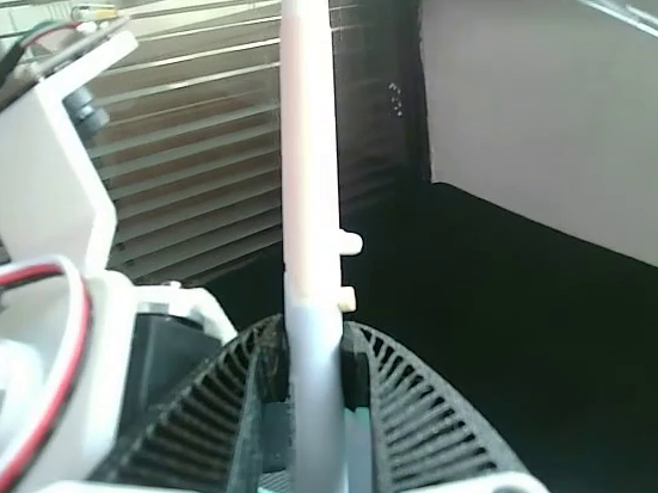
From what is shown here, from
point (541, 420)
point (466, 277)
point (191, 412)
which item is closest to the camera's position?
point (191, 412)

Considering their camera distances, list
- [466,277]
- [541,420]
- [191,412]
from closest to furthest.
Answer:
[191,412] < [541,420] < [466,277]

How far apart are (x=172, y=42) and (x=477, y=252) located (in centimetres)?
38.6

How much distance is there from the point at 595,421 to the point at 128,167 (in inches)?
19.04

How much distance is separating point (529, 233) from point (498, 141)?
11.2 centimetres

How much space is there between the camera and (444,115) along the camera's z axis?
2.192 feet

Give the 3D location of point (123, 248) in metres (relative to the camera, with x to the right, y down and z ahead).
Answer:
(-0.221, 0.003, 0.592)

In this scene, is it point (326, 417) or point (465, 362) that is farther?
point (465, 362)

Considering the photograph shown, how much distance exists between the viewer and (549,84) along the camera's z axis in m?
0.511

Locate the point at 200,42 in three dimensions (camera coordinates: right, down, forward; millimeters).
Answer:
(-130, -206, 554)

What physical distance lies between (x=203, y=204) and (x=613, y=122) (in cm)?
42.4

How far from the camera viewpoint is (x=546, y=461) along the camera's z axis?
0.358 meters

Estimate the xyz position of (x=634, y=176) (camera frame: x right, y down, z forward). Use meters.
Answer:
(0.275, -0.063, 0.476)

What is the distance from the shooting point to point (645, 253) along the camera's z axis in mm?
505

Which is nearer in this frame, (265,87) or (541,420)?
(541,420)

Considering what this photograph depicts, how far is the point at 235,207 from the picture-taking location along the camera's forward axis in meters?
0.637

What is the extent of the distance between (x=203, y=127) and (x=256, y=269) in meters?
0.174

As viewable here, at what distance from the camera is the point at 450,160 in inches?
27.49

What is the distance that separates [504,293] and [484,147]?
7.72 inches

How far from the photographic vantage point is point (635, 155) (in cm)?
46.5

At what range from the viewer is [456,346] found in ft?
1.543

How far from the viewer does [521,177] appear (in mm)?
602

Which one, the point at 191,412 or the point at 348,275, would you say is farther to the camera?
the point at 348,275
